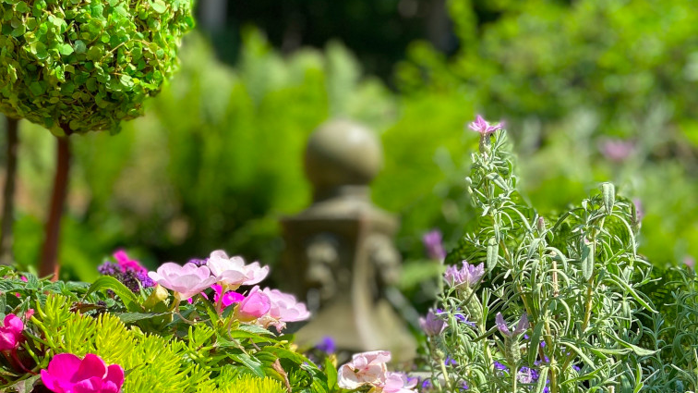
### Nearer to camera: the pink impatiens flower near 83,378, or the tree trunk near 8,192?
The pink impatiens flower

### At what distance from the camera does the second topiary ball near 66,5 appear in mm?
Roughly 981 mm

